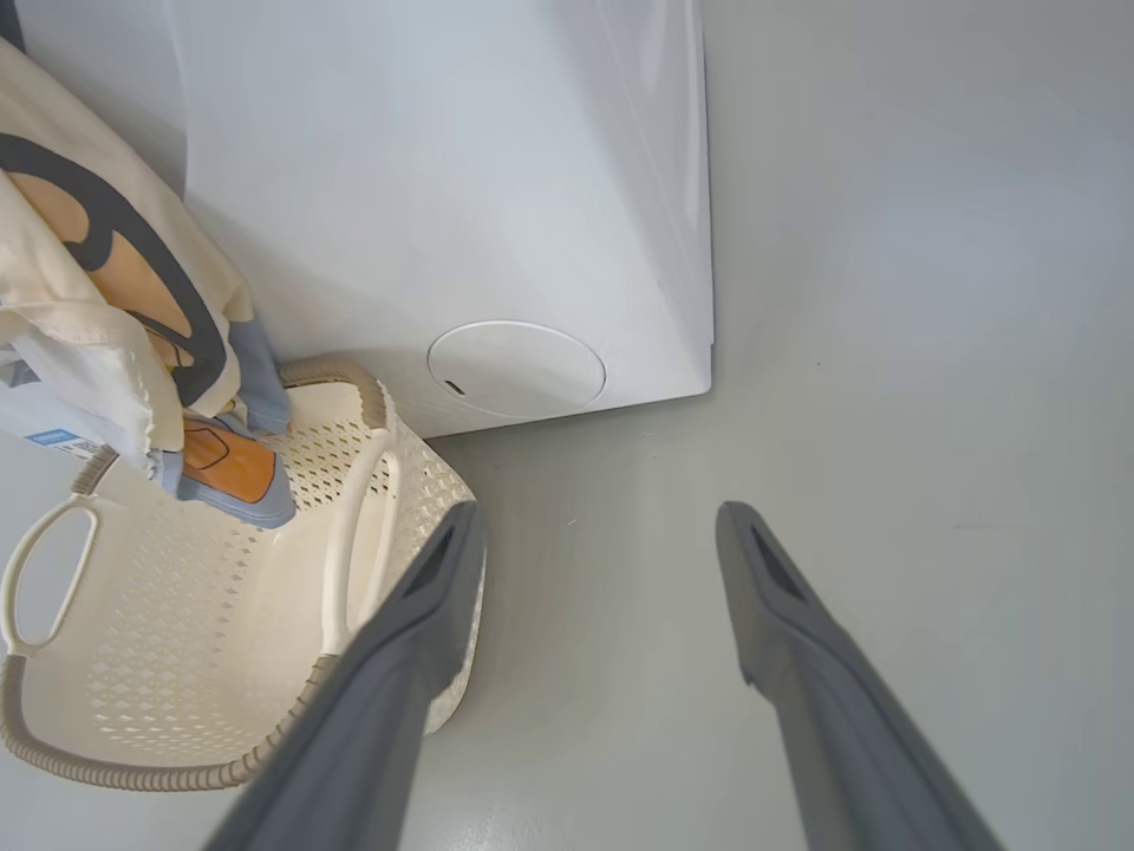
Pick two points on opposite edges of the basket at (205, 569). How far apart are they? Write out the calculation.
Real size ~ 26.8 cm
Opposite edges: (49, 770), (362, 370)
Size in the image = sqrt((362 - 49)**2 + (770 - 370)**2) = 508 px
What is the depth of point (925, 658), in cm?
28.1
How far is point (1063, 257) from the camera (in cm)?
33.7
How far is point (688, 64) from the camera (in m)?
0.426
